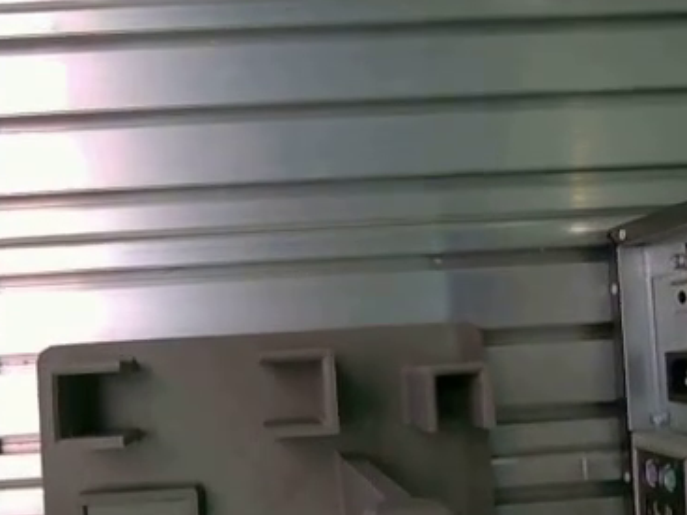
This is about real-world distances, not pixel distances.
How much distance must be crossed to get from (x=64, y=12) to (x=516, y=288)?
0.868 ft

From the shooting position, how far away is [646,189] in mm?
395

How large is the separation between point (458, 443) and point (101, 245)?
199 mm

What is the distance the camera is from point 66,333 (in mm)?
349

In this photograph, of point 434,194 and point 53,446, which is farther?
point 434,194

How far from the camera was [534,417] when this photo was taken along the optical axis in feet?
1.228

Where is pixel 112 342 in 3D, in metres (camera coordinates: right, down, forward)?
(-0.111, 0.041, 0.347)

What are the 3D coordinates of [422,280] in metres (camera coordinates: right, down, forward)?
(0.039, 0.012, 0.374)

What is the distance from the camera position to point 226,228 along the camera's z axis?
1.202 ft

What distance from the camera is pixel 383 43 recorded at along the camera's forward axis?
38.8cm

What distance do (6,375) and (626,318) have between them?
0.305m

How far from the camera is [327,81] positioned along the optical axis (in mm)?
382

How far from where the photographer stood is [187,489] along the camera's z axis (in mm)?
329

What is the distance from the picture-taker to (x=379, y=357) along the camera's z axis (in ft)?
1.182

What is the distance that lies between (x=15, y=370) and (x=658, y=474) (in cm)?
30.8

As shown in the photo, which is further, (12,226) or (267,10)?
(267,10)

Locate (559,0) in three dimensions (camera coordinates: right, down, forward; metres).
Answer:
(0.108, -0.129, 0.402)

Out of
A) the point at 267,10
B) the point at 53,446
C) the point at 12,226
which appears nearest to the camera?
the point at 53,446

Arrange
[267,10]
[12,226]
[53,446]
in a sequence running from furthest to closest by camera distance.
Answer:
[267,10]
[12,226]
[53,446]

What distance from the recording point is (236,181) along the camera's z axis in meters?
0.369

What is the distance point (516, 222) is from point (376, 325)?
8.8 centimetres

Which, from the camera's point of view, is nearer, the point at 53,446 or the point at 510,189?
the point at 53,446

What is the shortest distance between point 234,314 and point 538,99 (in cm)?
18.9
